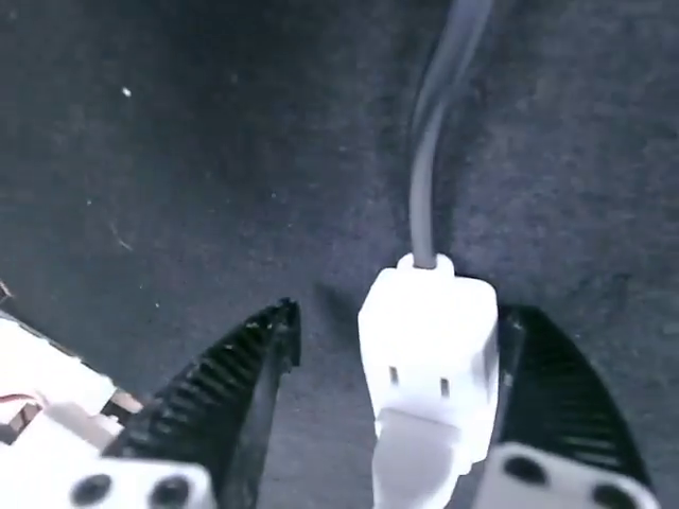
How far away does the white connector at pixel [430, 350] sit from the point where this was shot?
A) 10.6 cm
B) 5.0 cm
A)
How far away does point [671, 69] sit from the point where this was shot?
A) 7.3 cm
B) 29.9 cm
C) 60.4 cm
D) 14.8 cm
A)
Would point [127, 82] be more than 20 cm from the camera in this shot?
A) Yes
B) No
B)
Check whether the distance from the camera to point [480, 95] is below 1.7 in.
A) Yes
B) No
B)
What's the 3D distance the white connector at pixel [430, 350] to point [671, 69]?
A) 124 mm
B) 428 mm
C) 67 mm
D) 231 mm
C)
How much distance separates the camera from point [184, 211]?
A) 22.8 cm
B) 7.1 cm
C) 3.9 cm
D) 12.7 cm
D)
